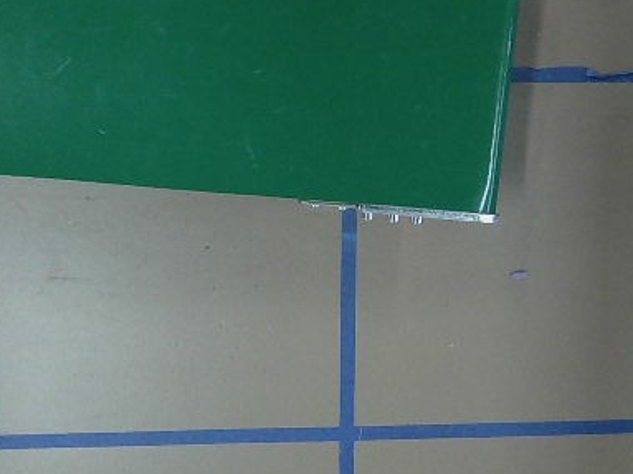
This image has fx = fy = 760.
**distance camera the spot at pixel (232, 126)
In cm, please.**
About 42.1 centimetres from the camera.

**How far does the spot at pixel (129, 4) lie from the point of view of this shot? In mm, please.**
Approximately 411 millimetres.

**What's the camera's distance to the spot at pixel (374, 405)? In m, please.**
I'd estimate 0.521 metres.

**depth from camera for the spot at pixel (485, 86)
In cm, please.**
Roughly 42.7 centimetres.

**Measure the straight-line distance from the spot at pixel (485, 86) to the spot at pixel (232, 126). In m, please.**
I'd say 0.142 metres.

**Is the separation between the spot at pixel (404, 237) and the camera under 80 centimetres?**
yes

